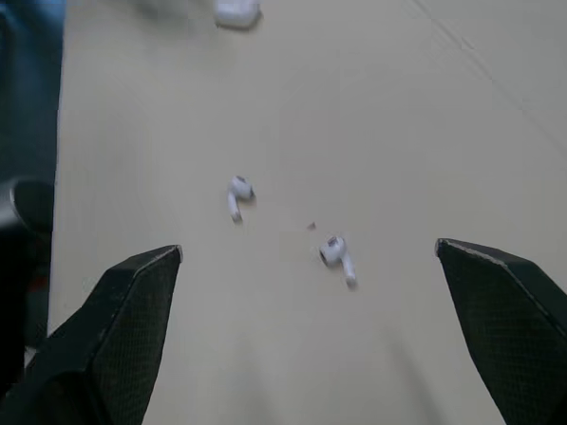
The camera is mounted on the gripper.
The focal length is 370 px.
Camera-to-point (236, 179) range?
Approximately 0.250 meters.
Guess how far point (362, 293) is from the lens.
Its depth is about 0.207 meters.
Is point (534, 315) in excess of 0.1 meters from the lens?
nope
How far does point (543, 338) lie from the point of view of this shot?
That's 0.063 meters.
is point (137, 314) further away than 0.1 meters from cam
nope
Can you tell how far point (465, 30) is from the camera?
0.375 meters.
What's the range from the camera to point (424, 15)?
Close to 0.387 meters.
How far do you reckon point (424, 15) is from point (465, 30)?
I get 0.045 meters.
